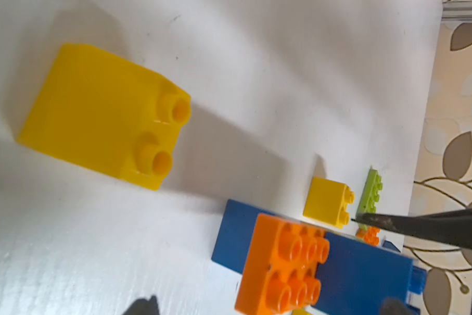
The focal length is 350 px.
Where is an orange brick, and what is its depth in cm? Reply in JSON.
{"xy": [289, 247], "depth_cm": 12.6}
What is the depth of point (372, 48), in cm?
38.1
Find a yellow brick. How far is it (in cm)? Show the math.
Location: (109, 115)
Opposite edges: (88, 168), (128, 61)
Apparent size = √((128 − 88)² + (168 − 61)²) = 114 px
Real size ≈ 3.1 cm
Depth = focal length × real size / apparent size = 350 × 3.1 / 114 = 9.5 cm
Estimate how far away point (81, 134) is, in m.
0.098
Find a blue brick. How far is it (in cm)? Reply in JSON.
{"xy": [362, 273], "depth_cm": 14.9}
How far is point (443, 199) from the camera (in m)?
0.792
